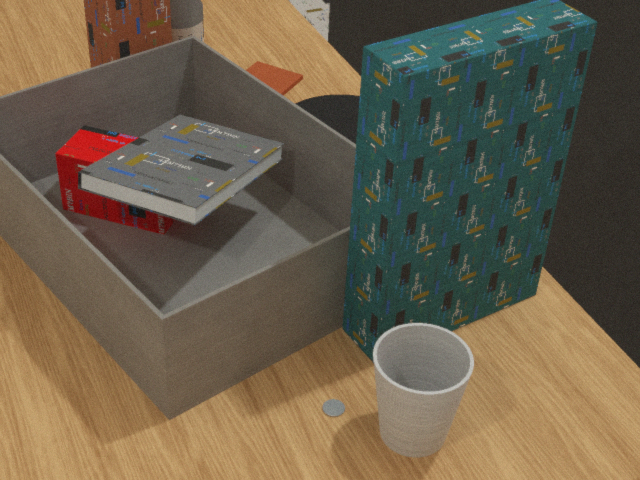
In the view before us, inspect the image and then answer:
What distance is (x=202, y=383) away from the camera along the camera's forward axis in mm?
907

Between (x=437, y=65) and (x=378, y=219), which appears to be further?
(x=378, y=219)

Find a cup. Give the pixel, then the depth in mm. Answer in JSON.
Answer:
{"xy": [419, 370], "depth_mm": 902}

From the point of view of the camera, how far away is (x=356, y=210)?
35.70 inches

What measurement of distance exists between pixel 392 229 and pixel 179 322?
195 millimetres

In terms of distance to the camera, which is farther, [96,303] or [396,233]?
[96,303]

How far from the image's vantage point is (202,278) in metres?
1.052

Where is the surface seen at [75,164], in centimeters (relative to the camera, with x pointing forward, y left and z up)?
(108.8, 25.9, 8.0)

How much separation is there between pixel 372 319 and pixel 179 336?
0.617 feet

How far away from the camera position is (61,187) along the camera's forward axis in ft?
3.657

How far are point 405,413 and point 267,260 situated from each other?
296 millimetres

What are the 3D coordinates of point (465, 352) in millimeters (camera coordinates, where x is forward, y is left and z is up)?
(860, -122, -94)

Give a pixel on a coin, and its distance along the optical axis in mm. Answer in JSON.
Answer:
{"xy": [333, 408], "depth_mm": 920}

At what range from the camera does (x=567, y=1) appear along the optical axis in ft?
4.793

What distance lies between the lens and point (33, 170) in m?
1.166

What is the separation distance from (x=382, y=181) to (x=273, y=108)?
31.7cm

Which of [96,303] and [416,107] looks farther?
[96,303]

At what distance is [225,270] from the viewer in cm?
106.4

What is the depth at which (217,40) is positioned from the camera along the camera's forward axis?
1.473 meters
